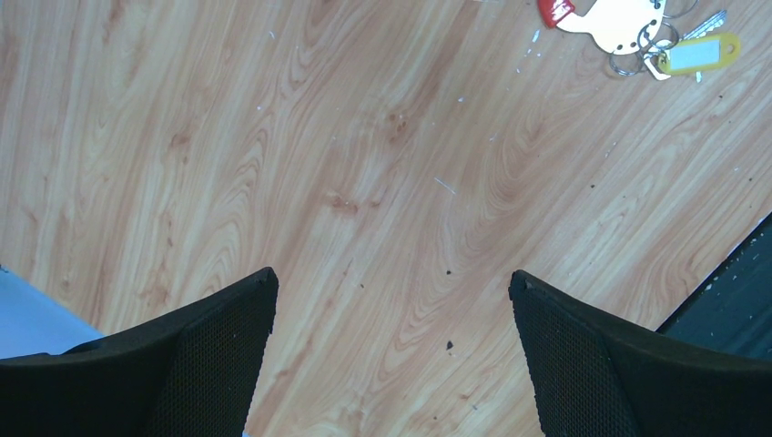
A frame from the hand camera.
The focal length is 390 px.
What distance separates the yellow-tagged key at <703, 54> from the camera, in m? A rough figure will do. About 0.27 meters
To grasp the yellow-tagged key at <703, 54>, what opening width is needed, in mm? About 21 millimeters
